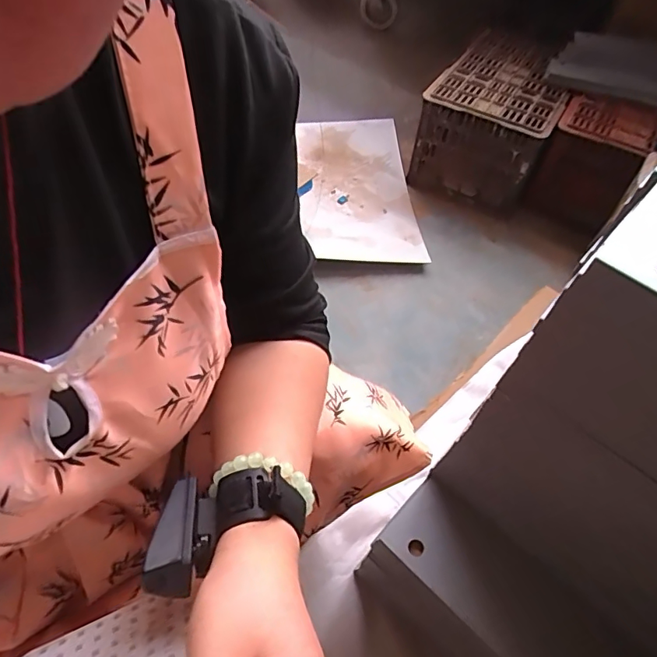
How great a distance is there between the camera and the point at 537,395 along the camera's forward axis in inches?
12.03

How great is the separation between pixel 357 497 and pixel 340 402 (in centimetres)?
10.7

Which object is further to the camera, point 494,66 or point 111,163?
point 494,66

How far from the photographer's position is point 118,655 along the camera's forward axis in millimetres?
303

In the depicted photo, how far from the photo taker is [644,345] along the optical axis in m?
0.226

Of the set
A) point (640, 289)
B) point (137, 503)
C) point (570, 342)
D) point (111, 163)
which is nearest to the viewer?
point (640, 289)

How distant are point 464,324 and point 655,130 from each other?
0.590 meters

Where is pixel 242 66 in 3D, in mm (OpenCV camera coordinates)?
(-44, -133, 249)

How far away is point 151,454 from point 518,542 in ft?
1.130

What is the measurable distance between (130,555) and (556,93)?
1.250m

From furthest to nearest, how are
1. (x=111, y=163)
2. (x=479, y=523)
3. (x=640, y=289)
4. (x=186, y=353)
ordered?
(x=479, y=523)
(x=186, y=353)
(x=111, y=163)
(x=640, y=289)

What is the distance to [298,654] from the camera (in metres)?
0.226

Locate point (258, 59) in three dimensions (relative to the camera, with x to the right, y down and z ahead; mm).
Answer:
(-37, -142, 258)

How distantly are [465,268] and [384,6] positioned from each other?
117.7 centimetres

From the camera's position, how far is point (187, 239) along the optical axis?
259mm

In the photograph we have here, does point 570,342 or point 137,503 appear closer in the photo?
point 570,342

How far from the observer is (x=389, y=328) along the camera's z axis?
104.7cm

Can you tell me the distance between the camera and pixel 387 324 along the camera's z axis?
105.0cm

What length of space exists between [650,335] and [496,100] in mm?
1061

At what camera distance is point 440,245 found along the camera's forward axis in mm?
1166

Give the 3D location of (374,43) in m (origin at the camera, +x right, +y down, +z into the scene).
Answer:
(0.156, -0.974, 1.675)

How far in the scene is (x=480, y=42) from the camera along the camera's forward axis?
1.254 m
